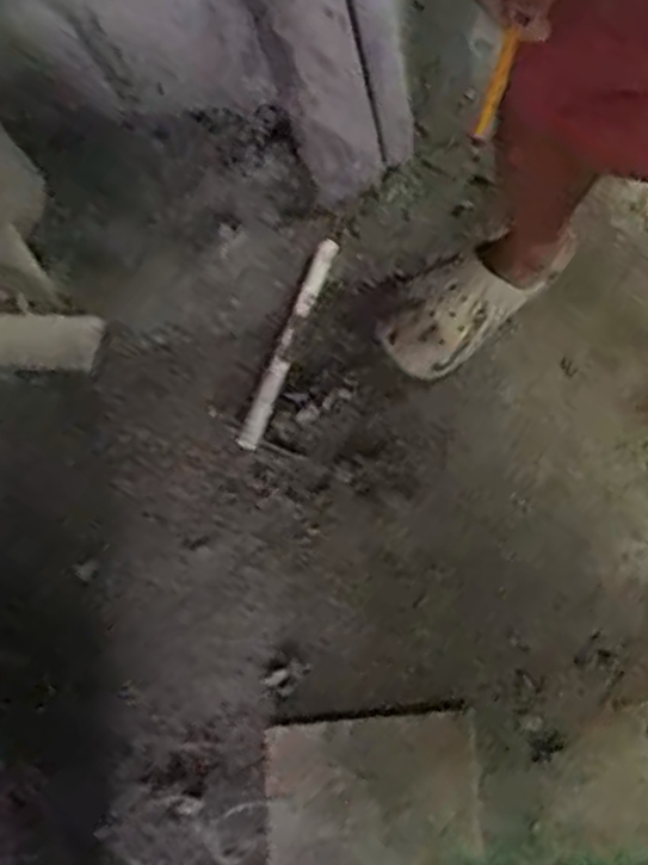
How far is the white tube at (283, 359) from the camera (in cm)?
109.2
